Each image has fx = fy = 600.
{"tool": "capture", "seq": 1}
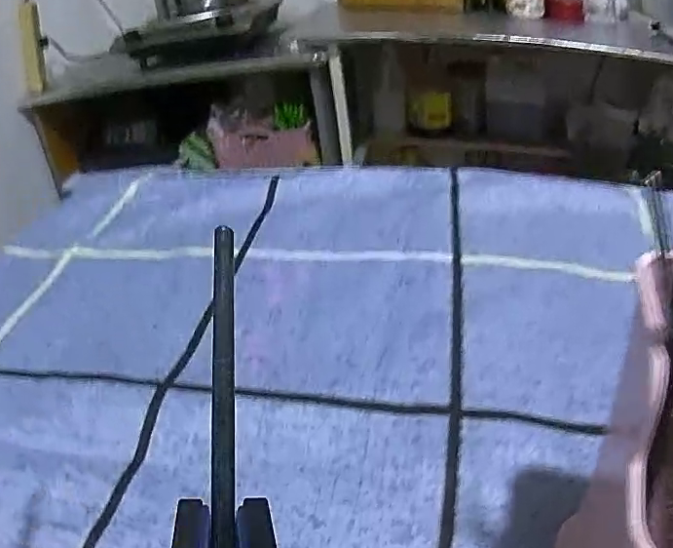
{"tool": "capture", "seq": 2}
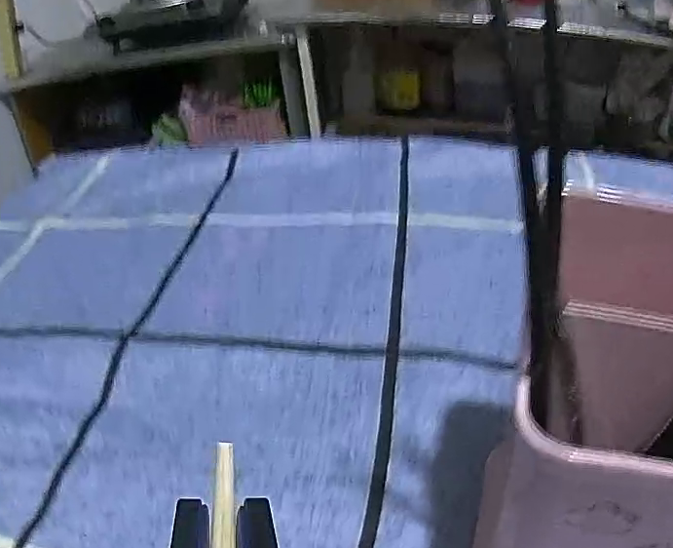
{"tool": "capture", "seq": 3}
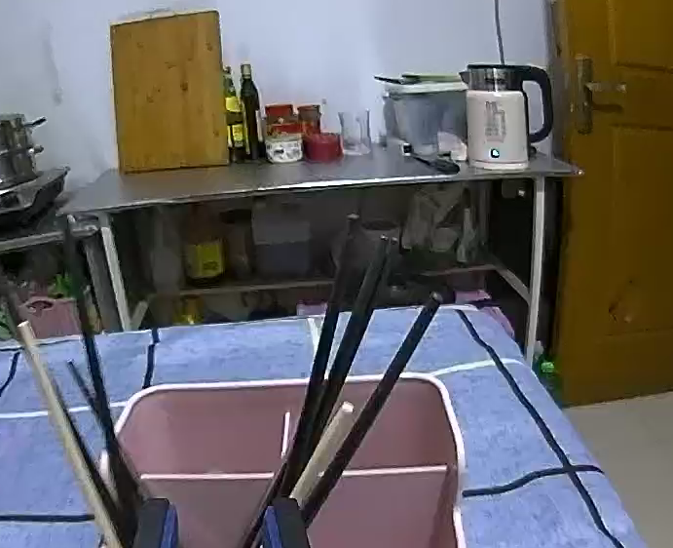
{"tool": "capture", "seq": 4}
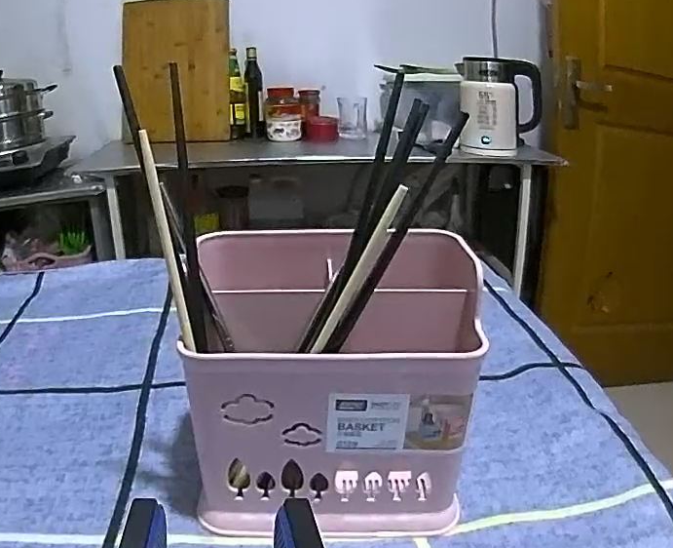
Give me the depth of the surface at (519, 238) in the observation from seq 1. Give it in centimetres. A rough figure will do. 45 centimetres
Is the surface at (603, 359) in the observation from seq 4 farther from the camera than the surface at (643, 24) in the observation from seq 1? yes
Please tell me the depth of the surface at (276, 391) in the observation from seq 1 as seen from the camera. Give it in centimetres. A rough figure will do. 33 centimetres
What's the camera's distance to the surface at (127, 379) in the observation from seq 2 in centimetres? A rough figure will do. 33 centimetres
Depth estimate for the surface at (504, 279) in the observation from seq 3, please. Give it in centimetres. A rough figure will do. 162 centimetres
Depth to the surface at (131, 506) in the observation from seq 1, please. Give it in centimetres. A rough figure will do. 26 centimetres
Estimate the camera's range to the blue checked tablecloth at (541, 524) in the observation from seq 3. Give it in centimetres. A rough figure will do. 35 centimetres
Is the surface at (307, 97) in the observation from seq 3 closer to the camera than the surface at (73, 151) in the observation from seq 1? no
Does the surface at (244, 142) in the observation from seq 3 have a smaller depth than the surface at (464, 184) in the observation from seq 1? no
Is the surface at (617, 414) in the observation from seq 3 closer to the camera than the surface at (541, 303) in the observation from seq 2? no
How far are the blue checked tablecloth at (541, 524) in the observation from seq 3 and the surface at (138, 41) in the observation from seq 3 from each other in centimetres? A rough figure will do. 156 centimetres
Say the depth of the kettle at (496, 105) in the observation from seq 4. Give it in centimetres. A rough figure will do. 135 centimetres
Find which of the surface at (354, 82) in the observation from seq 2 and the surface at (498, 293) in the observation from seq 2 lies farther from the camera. the surface at (354, 82) in the observation from seq 2
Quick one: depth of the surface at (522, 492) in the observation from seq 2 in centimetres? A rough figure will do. 17 centimetres
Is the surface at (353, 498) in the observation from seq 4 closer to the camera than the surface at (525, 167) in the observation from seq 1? yes
